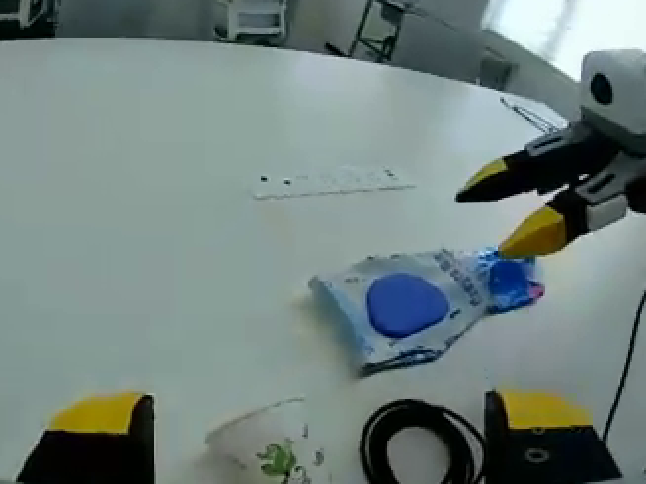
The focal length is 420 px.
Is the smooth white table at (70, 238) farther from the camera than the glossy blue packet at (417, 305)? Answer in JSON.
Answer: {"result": false}
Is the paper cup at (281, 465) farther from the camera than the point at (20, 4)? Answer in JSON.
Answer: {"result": false}
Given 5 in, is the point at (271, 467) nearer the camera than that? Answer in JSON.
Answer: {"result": false}
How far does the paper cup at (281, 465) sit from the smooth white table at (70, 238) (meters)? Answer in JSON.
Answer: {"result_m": 0.301}
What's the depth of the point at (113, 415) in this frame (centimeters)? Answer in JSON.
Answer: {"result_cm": 8.5}
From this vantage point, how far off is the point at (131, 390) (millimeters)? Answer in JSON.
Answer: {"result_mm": 284}
